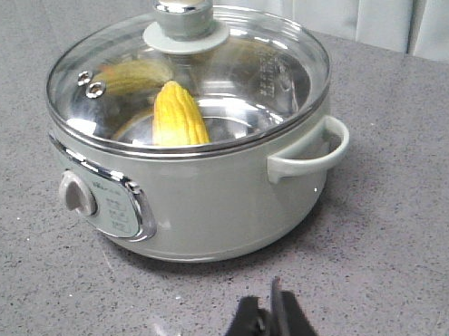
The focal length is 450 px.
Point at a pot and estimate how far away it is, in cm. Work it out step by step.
Position in the image: (218, 199)
Edges: (54, 152), (329, 107)
Span in pixels = sqrt((329 - 54)**2 + (152 - 107)**2) = 279 px
Physical span ~ 21.9 cm
Distance from the camera = focal length * physical span / span in pixels = 450 * 21.9 / 279 = 35.3 cm
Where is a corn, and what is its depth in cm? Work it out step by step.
Position in the image: (179, 126)
Edges: (154, 113), (200, 113)
Span in pixels = 200 - 154 = 46 px
Physical span ~ 4.2 cm
Distance from the camera = focal length * physical span / span in pixels = 450 * 4.2 / 46 = 41.1 cm
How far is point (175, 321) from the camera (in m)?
0.37
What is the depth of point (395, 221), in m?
0.44
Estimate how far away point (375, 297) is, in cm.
37.9
